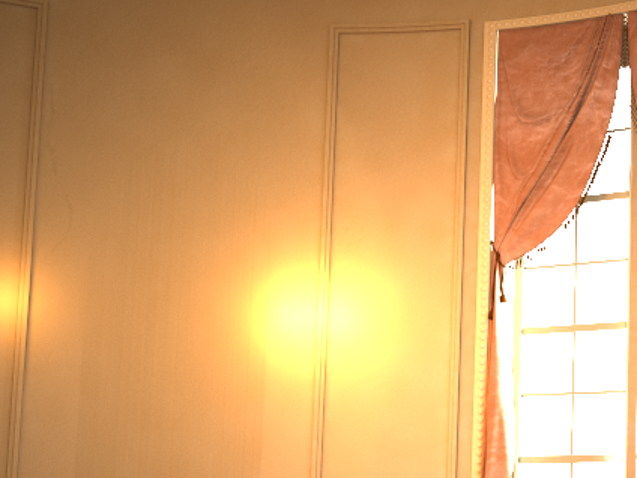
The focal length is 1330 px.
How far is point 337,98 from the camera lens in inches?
264

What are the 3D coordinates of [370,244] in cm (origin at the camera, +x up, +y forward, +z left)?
(-2, 650, -25)

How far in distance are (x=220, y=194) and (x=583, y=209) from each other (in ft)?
5.76

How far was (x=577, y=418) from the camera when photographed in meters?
6.10

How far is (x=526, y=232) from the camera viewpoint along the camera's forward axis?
20.4ft

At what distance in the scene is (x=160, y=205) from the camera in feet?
21.9

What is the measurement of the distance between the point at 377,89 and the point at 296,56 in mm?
439

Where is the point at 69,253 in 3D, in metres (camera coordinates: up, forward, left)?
(-0.08, 6.58, 1.15)

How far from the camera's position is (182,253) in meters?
6.62

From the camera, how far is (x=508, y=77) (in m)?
6.42

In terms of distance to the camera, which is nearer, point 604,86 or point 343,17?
point 604,86

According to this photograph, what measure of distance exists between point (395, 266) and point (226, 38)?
1419mm

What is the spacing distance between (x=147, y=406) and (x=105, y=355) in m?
0.31

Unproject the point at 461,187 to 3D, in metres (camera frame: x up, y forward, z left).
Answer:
(0.25, 6.39, -0.68)

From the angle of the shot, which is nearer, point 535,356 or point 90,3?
point 535,356

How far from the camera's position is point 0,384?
6404mm

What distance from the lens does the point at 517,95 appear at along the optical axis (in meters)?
6.38

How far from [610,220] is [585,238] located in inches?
6.0

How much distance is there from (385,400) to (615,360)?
1.10m

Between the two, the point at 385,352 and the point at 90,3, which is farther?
the point at 90,3

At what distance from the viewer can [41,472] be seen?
20.8 ft
